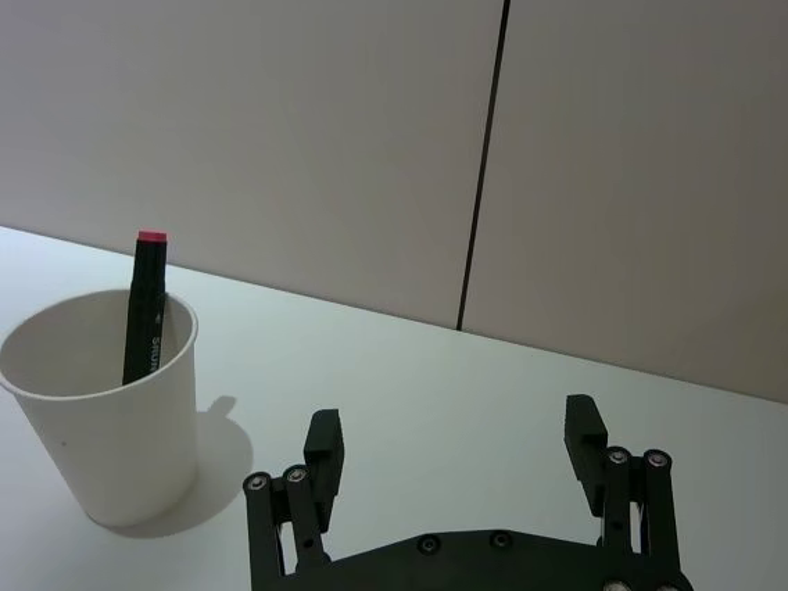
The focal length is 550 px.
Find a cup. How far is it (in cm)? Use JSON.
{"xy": [103, 425], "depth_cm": 25.4}
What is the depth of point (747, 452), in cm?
42.0
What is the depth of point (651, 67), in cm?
35.9
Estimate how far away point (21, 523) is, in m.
0.311
